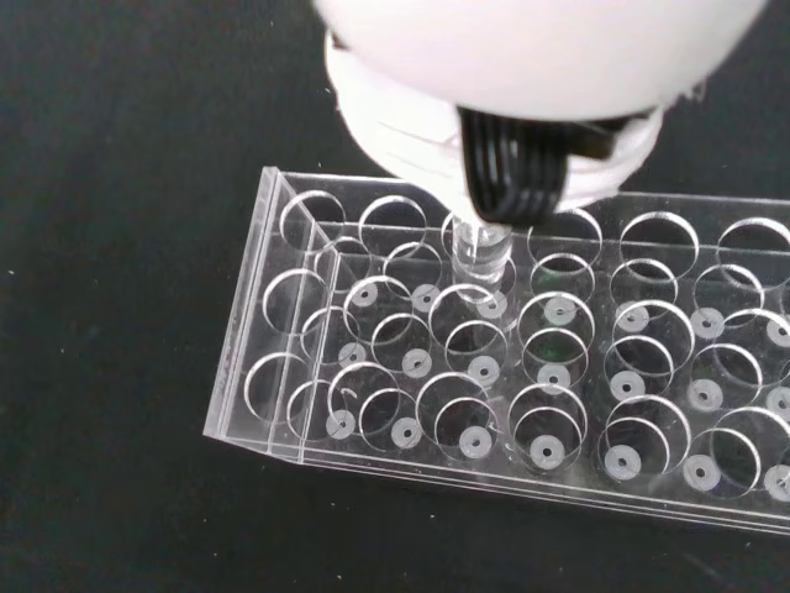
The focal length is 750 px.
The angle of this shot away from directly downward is 20°.
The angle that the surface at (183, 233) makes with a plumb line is 90°.
